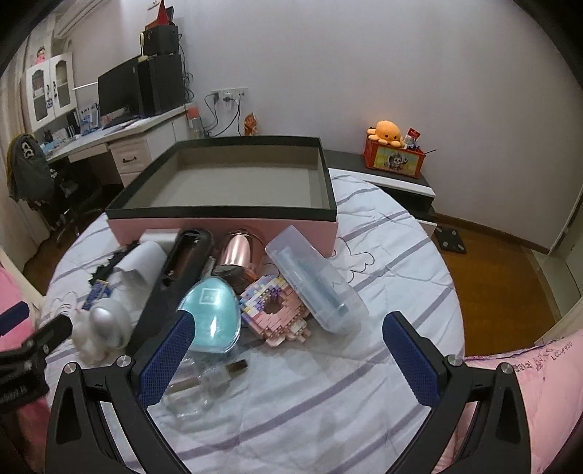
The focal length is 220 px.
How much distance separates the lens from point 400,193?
1.043 meters

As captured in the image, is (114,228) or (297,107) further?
(297,107)

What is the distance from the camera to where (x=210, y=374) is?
14.6 cm

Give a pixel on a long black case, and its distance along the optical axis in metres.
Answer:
(175, 277), 0.179 metres

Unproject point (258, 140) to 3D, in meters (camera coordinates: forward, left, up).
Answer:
(0.374, 0.052, 0.199)

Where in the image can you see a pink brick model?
(277, 310)

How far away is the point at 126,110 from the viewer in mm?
1099

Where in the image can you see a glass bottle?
[197,383]

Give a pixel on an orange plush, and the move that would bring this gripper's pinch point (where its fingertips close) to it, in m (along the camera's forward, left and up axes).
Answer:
(388, 133), offset (0.843, -0.527, 0.641)

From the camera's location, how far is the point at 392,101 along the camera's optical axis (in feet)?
3.260

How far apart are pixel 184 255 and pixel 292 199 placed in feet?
0.571

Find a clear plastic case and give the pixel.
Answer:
(313,281)

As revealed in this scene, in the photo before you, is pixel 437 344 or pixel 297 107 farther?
pixel 297 107

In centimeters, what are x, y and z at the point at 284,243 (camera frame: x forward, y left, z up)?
(18.0, 0.2, 0.5)

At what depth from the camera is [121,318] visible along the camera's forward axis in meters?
0.147

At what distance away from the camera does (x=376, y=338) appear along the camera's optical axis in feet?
0.565

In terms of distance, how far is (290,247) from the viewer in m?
0.177

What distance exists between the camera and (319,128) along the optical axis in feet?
3.992

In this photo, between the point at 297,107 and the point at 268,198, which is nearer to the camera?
the point at 268,198

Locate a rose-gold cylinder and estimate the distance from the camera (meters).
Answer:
[239, 255], 0.194 meters

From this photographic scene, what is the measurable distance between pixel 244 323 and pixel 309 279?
0.063 meters

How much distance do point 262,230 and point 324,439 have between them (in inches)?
7.59

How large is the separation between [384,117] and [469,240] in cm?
114.6
